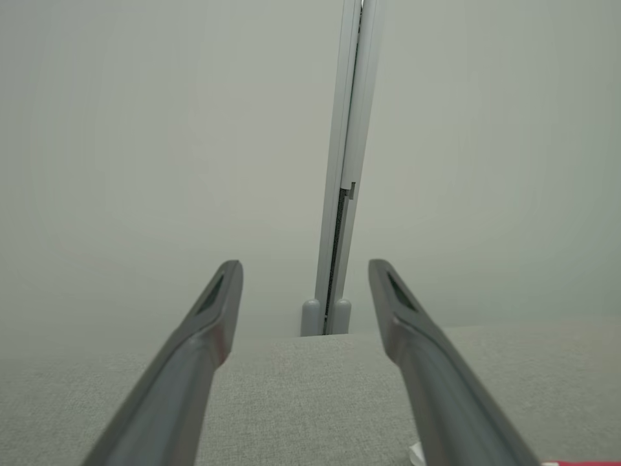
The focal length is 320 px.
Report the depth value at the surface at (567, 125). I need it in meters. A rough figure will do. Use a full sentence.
The camera depth at the surface at (567, 125) is 0.68 metres.
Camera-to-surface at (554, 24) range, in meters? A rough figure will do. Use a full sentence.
The surface at (554, 24) is at a depth of 0.60 metres.
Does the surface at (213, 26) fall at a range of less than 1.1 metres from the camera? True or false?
True.
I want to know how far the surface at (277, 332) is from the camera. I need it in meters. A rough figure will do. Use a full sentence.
The z-distance from the camera to the surface at (277, 332) is 0.72 metres.
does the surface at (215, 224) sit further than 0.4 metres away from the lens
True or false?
True.
